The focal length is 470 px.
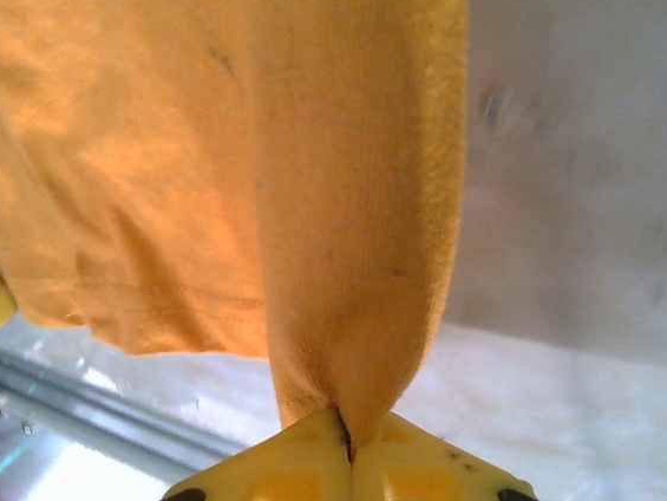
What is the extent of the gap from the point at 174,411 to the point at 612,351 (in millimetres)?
181

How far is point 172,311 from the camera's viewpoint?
0.14 metres

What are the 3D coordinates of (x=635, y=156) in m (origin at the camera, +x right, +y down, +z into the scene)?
(0.048, -0.015, 0.072)

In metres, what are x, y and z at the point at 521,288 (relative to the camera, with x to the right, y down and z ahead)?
(0.039, 0.008, 0.094)

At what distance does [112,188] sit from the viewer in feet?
0.41

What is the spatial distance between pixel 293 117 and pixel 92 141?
6.5 cm

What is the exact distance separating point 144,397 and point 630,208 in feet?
0.69

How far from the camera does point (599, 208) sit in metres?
0.08

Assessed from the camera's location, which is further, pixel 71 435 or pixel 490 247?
pixel 71 435

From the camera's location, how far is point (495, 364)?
109 mm

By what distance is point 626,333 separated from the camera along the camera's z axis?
0.09m

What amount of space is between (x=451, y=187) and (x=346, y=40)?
29 mm

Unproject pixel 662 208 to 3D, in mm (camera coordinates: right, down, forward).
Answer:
(54, -7, 74)

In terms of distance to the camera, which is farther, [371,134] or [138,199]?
[138,199]

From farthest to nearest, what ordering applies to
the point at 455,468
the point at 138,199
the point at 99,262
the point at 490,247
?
the point at 99,262
the point at 138,199
the point at 490,247
the point at 455,468

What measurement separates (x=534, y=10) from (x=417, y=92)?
0.066ft

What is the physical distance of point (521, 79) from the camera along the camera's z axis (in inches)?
2.88

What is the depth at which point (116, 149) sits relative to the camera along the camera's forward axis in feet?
0.38

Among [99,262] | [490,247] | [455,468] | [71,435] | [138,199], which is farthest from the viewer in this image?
[71,435]

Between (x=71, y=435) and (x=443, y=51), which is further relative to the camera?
(x=71, y=435)

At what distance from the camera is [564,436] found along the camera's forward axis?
112 mm

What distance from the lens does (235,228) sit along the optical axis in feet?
0.37
